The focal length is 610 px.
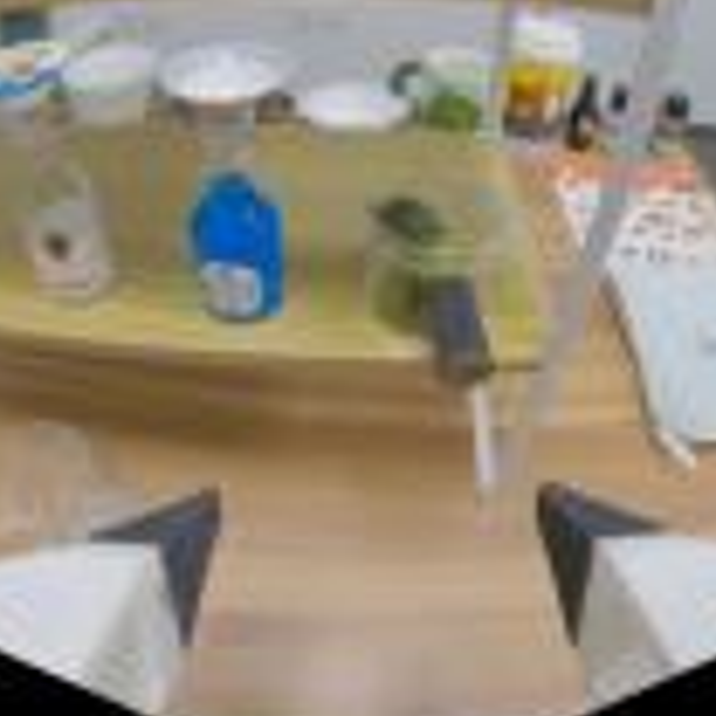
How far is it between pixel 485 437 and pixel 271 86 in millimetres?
447

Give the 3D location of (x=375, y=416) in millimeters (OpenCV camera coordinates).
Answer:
(12, 43, 435)

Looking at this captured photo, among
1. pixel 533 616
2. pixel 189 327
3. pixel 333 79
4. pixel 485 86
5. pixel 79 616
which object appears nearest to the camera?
pixel 79 616

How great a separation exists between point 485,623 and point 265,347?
0.219 m

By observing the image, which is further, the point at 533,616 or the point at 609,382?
the point at 609,382

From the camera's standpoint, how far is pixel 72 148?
369mm

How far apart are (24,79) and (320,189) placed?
0.465 metres

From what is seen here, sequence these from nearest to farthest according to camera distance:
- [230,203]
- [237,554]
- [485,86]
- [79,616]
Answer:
[79,616]
[230,203]
[237,554]
[485,86]

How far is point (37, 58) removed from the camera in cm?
58.9

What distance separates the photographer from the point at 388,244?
239mm

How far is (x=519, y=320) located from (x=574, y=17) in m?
2.014

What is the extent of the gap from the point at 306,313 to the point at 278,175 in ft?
0.378

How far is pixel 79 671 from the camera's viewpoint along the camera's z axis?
64 millimetres

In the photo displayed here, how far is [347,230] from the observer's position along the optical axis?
1.054ft

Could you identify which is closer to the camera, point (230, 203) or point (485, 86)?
point (230, 203)

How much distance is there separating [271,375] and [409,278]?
23.1 centimetres

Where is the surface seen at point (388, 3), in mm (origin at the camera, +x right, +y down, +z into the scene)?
(105, -1177, 1764)

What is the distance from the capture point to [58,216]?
238 mm

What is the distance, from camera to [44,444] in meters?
0.272

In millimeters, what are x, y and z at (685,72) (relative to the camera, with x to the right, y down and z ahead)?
(1293, -1040, 1898)

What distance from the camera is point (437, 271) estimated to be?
0.239 meters

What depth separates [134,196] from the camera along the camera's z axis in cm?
33.5

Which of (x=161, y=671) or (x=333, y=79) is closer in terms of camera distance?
(x=161, y=671)
